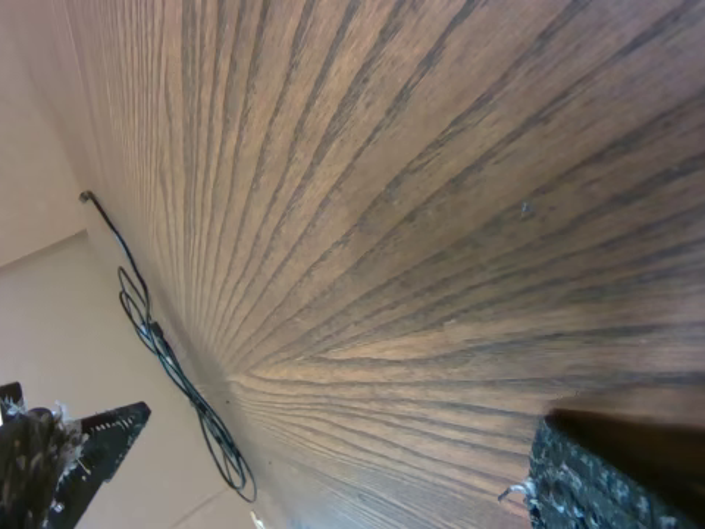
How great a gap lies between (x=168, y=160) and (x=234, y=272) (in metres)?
0.06

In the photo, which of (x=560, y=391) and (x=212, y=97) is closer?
(x=560, y=391)

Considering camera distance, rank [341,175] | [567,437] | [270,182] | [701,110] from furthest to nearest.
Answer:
[270,182], [341,175], [567,437], [701,110]

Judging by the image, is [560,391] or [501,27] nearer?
[501,27]

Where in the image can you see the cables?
(141, 318)

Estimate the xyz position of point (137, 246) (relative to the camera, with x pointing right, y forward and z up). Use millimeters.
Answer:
(-191, 407, 16)

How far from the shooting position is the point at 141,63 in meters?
0.18

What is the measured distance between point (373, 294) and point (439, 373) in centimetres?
2.6

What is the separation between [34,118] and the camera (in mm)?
523

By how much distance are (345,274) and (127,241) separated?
0.38 meters

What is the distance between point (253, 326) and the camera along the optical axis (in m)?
0.23

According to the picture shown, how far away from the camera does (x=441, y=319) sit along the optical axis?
11.0 centimetres

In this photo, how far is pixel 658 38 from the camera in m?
0.05

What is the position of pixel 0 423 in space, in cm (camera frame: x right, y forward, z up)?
(-28.2, 35.5, -12.9)

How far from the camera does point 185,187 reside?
21.0cm

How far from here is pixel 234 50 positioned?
12.1 centimetres

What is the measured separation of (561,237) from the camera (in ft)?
0.25

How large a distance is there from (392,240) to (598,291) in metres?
0.04
